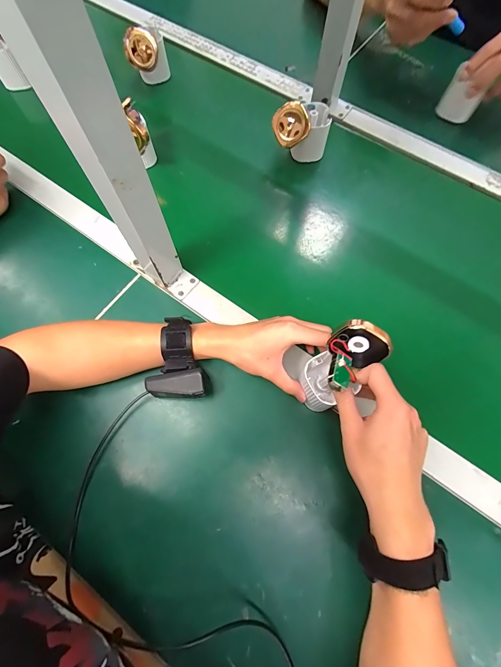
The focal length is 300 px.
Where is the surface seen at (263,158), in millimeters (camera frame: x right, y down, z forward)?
(24, -327, 557)

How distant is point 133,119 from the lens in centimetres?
45.7

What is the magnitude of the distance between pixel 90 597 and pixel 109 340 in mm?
257

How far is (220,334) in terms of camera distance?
13.75 inches

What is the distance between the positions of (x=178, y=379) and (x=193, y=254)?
0.644 feet

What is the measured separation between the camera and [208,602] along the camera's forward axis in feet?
1.02

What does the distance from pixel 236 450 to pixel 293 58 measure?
1057 mm

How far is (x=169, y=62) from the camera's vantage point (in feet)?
1.89

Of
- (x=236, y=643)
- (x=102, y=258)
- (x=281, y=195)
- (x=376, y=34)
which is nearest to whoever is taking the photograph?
(x=236, y=643)

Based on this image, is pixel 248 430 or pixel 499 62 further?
pixel 499 62

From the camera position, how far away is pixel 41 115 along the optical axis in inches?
24.08

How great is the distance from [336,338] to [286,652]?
30.0cm

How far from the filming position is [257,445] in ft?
1.20

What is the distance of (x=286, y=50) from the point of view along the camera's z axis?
83.9 cm

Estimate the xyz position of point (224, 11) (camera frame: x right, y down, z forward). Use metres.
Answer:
(-0.068, -0.852, 0.780)

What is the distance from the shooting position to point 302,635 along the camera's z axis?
303 mm

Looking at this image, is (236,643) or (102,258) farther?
(102,258)

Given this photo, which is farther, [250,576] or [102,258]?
[102,258]

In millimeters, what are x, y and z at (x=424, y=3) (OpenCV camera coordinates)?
(263, -500, 449)

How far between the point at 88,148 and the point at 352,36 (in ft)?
1.52

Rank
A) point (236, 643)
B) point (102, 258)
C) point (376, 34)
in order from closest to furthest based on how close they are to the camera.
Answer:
point (236, 643) < point (102, 258) < point (376, 34)

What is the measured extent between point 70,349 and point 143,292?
5.51 inches

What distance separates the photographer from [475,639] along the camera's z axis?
1.016 ft
